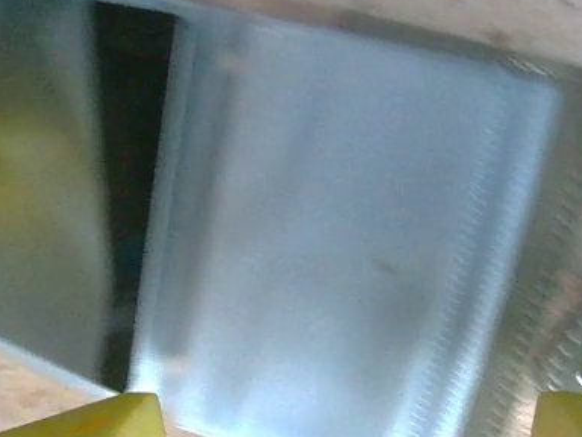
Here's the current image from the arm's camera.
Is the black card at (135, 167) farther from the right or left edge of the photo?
right

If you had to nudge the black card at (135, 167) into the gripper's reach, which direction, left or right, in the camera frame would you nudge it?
right

